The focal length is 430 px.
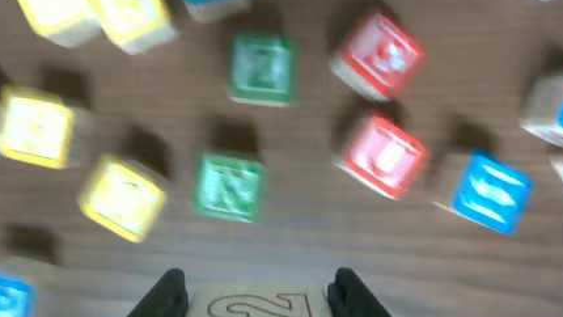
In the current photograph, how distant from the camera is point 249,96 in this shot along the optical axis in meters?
0.204

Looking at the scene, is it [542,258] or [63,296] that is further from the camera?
[542,258]

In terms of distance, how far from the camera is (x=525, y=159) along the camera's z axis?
24.9cm

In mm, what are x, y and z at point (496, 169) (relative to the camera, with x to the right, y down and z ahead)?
(105, 5, 216)

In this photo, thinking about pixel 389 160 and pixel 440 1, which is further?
pixel 440 1

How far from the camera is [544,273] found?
0.836 feet

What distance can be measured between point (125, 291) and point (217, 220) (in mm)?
66

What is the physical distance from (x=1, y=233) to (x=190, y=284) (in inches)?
4.28

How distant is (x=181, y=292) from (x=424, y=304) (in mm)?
200

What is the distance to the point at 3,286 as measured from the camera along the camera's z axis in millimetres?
198

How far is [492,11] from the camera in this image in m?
0.242

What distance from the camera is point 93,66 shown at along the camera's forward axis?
0.225 m

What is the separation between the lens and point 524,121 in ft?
0.805

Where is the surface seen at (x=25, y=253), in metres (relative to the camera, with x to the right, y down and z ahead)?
(-0.143, 0.053, 0.228)

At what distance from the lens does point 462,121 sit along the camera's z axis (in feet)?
0.803

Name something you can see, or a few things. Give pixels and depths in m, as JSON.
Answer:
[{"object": "brown wooden worktop", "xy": [562, 300], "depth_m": 0.257}]

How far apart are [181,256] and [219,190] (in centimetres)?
5.6

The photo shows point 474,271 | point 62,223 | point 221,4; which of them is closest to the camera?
point 221,4
